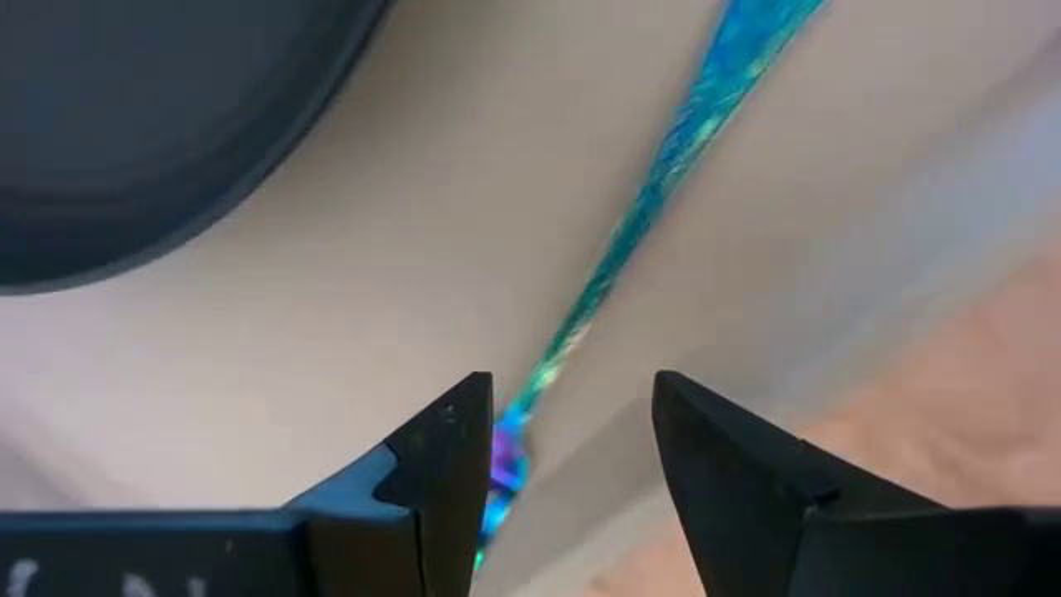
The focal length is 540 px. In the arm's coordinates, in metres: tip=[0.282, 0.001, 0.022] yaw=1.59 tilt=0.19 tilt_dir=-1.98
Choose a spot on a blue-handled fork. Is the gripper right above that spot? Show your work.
Blue-handled fork: at (663, 166)
Spot straight below the gripper: (596, 342)
Offset right in the picture ≈ 0.016 m
Offset up in the picture ≈ 0.045 m
Picture right, in the arm's axes = (cos(yaw), sin(yaw)) = (cos(1.59), sin(1.59)) = (-0.019, 1.000)
Picture up, in the arm's axes = (-sin(yaw), cos(yaw)) = (-1.000, -0.019)
Move = offset right * picture right + offset up * picture up = 0.016 * (-0.019, 1.000) + 0.045 * (-1.000, -0.019) = (-0.045, 0.015) m
Target = tip + move = (0.282, 0.001) + (-0.045, 0.015) = (0.237, 0.016) m
Distance to move = sqrt((-0.045)^2 + 0.015^2) = 0.047 m
Lined up (within 0.02 m)? 0.047 >= 0.02, so no
